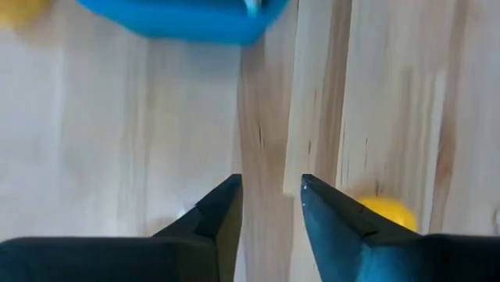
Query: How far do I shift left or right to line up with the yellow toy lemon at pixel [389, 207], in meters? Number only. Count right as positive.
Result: 0.091
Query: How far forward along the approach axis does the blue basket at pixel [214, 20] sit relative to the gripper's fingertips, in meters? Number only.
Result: 0.068
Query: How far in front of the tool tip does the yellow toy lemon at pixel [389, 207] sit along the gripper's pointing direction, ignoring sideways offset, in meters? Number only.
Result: 0.062
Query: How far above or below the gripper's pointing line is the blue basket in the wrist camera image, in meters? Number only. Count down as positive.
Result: -0.072
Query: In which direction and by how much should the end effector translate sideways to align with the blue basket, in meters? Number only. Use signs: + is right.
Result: -0.032
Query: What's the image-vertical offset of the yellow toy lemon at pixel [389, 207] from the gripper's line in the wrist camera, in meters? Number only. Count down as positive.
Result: 0.053
